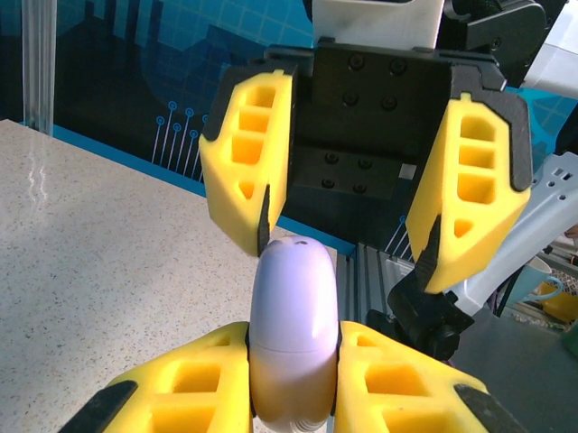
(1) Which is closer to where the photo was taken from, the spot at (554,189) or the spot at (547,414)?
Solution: The spot at (554,189)
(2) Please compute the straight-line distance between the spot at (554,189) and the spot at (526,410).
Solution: Approx. 34.6 cm
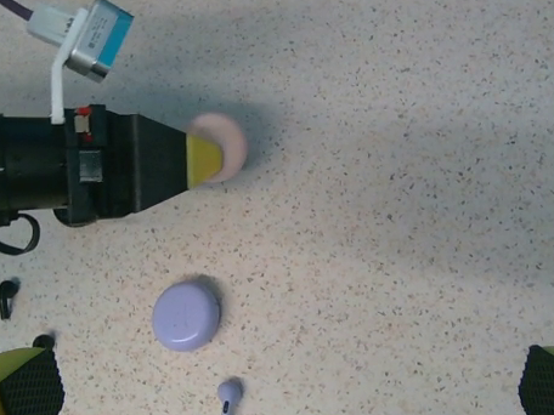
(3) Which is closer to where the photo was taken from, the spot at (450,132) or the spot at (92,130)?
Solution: The spot at (92,130)
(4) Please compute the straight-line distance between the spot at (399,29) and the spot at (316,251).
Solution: Approx. 20.7 cm
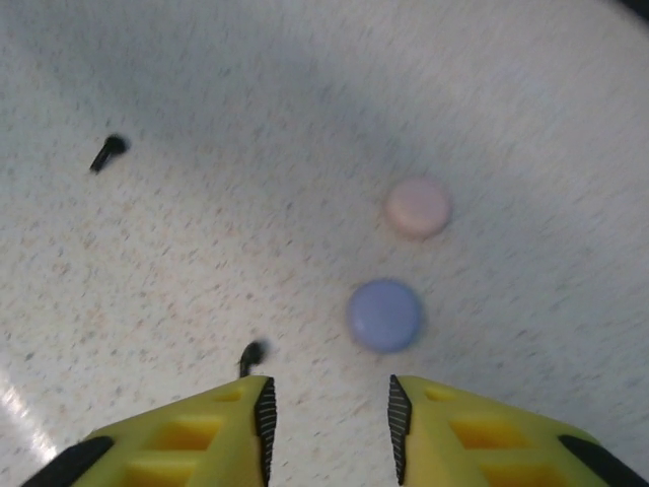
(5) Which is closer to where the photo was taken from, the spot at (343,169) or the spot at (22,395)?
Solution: The spot at (22,395)
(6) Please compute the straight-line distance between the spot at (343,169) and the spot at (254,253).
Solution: Approx. 9.9 cm
